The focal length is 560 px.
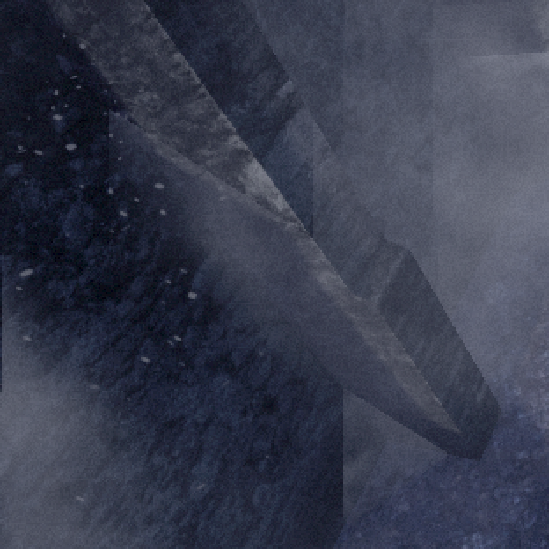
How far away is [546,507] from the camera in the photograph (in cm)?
448

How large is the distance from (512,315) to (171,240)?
4091mm

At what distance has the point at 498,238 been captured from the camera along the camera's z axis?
7568 mm

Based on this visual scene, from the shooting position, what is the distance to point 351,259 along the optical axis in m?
4.27

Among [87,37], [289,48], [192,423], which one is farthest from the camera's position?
[289,48]

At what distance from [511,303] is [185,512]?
14.3 ft

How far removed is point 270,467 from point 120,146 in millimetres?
2956

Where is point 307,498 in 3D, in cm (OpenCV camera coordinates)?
(34, 217, 537)

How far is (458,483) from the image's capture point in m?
5.19

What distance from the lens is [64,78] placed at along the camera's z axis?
13.6 feet

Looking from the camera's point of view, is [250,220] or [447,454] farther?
[447,454]

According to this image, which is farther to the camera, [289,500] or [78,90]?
[289,500]

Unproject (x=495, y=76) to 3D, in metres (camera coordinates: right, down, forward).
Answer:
(2.97, -2.64, 7.22)

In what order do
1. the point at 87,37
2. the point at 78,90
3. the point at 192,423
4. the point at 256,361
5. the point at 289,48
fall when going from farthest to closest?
the point at 289,48, the point at 256,361, the point at 192,423, the point at 78,90, the point at 87,37

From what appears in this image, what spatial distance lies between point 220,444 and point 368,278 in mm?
1871

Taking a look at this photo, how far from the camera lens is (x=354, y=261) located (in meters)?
4.30

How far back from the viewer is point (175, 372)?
457 cm

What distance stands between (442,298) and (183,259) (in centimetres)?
361

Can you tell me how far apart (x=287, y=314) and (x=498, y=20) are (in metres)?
4.77

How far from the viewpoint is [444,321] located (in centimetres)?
478

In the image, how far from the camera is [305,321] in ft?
16.6

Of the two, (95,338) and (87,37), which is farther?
(95,338)

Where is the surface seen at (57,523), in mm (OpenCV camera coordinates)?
(-1403, 1671, 4003)
